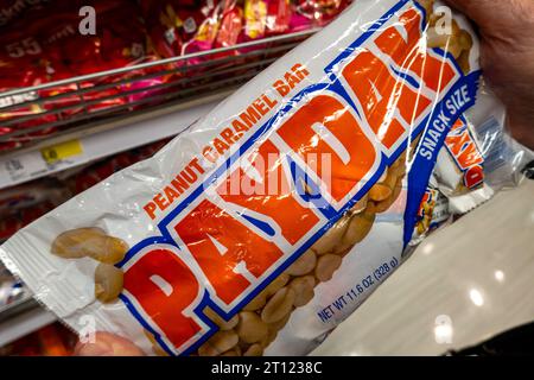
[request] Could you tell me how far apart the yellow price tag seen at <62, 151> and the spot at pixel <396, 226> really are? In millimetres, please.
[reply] 268
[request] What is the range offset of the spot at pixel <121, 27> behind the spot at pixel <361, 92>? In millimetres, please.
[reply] 78
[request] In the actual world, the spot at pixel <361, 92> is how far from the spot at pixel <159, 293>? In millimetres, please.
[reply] 206
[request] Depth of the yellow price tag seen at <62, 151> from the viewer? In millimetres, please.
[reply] 458
